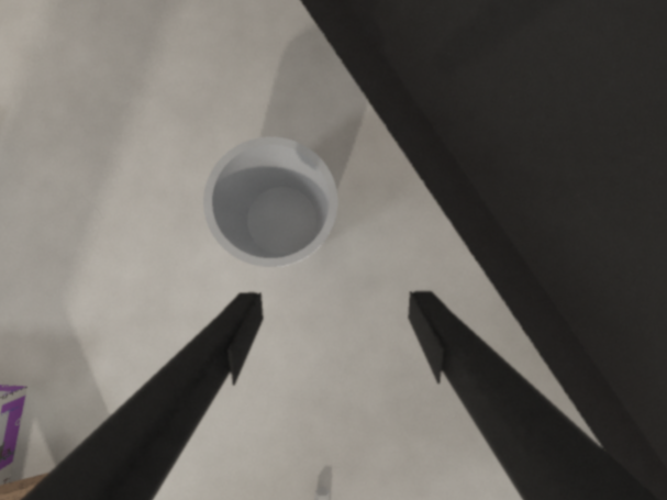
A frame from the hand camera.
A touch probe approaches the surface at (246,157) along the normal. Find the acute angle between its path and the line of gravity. 88 degrees
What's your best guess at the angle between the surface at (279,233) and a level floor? 0 degrees
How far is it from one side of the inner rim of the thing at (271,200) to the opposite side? 5.5 cm
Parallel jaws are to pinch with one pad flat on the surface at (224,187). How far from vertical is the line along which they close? 87 degrees
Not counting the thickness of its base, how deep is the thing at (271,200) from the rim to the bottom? 5.3 cm
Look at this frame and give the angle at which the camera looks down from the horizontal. 84 degrees
